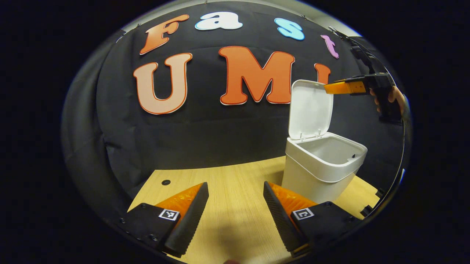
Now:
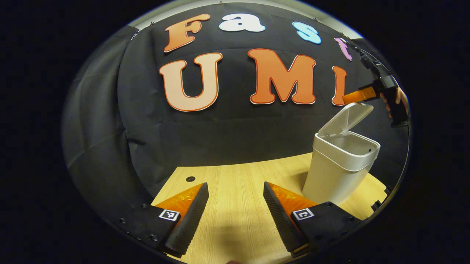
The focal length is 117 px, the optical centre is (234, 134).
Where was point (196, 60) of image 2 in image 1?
[166, 61]
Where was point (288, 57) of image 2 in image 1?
[264, 54]
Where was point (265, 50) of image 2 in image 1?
[238, 47]
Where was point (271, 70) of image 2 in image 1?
[243, 69]
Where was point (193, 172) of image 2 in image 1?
[169, 175]
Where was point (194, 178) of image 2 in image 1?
[169, 181]
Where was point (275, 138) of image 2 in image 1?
[249, 140]
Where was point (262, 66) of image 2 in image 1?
[233, 65]
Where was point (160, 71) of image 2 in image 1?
[134, 74]
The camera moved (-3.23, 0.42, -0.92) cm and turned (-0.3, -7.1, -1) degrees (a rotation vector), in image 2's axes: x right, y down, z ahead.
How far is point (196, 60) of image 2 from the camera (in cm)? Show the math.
In image 1: (166, 61)
Lens distortion: too large to triangulate
Depth ≈ 19.0 cm
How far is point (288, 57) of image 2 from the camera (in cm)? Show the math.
In image 1: (264, 54)
Lens distortion: too large to triangulate
Depth ≈ 19.2 cm
